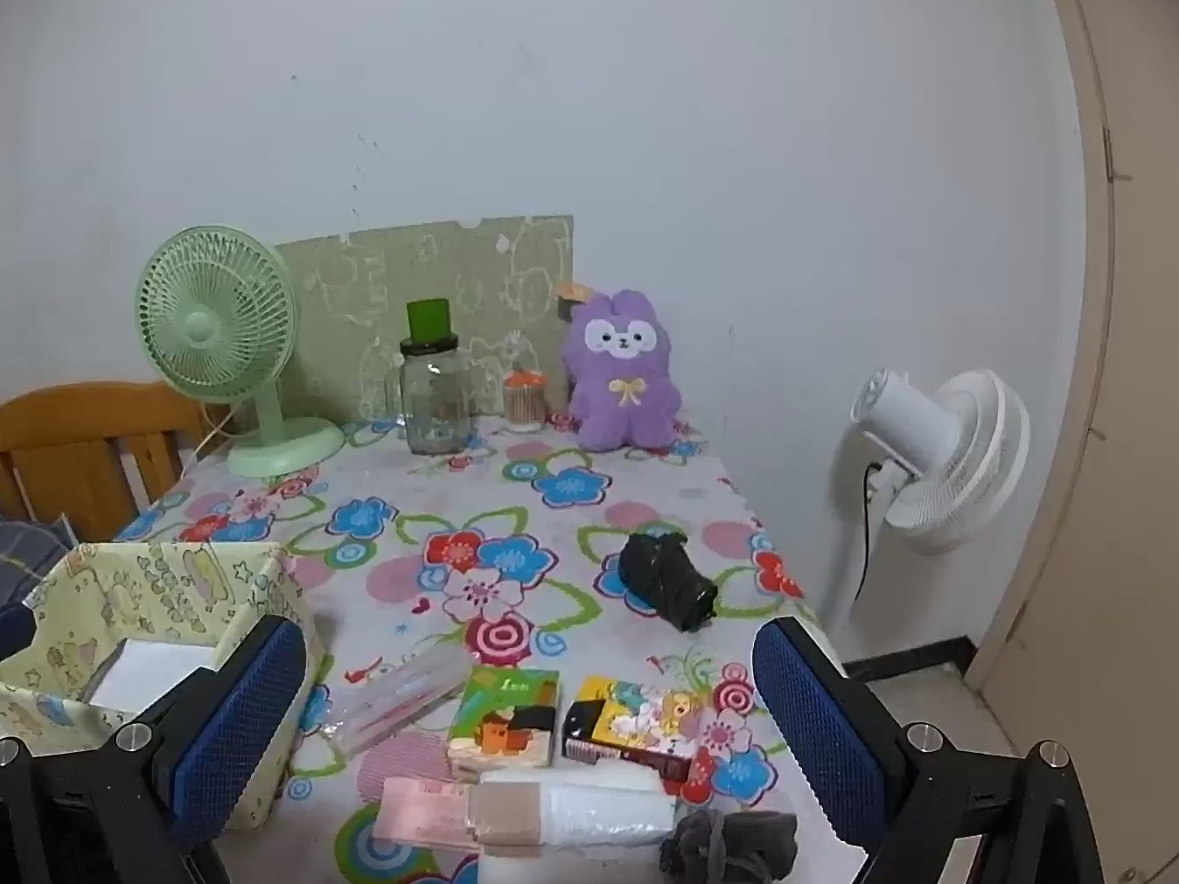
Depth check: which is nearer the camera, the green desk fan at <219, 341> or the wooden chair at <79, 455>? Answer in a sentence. Of the two, the green desk fan at <219, 341> and the wooden chair at <79, 455>, the one nearest the camera is the green desk fan.
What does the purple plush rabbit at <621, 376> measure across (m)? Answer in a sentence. The purple plush rabbit at <621, 376> has a width of 0.126 m.
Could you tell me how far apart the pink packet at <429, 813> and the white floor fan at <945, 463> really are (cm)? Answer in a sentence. A string stretched from the pink packet at <429, 813> to the white floor fan at <945, 463> would measure 73.9 cm.
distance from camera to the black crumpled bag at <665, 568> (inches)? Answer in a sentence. The distance between the lens and the black crumpled bag at <665, 568> is 14.9 in.
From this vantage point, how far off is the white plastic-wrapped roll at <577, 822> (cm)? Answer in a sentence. The white plastic-wrapped roll at <577, 822> lies at roughly 19.8 cm from the camera.
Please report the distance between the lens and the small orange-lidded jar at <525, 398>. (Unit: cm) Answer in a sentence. The range from the camera to the small orange-lidded jar at <525, 398> is 69.5 cm.
